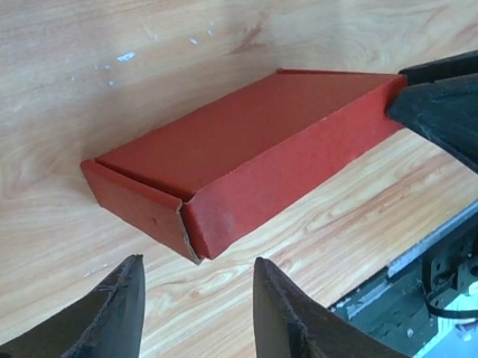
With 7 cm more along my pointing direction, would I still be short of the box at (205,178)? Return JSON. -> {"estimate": false}
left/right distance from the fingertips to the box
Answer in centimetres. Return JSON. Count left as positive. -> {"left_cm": -0.2}
